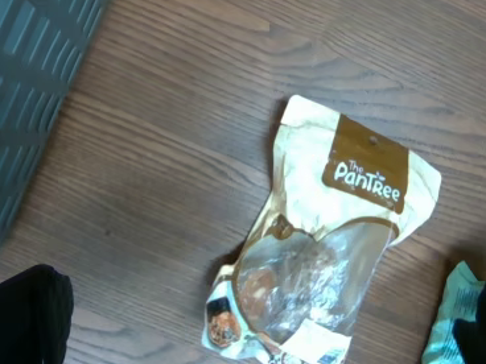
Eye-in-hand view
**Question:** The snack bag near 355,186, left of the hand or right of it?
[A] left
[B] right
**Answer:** [B]

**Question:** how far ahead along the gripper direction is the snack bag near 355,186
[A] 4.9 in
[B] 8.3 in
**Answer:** [B]

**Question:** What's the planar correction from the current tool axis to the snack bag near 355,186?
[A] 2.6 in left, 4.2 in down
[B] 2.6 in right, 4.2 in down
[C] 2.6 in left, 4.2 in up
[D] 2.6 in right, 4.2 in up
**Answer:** [B]

